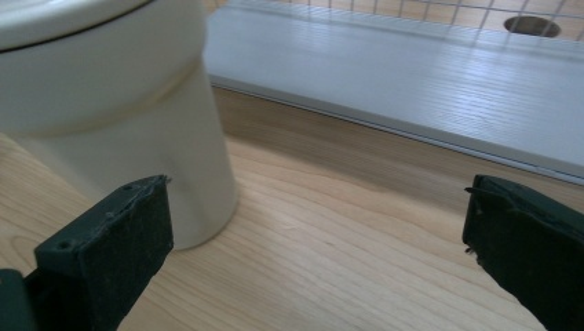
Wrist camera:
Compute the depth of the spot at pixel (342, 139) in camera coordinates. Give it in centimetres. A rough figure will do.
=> 23 centimetres.
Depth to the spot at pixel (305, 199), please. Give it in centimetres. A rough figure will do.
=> 20 centimetres.
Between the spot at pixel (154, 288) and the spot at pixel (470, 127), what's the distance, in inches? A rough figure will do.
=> 9 inches.
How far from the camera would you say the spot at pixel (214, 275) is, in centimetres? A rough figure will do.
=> 17 centimetres.
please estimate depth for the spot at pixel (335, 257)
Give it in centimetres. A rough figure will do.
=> 17 centimetres.
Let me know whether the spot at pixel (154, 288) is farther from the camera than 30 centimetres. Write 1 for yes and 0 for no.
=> 0
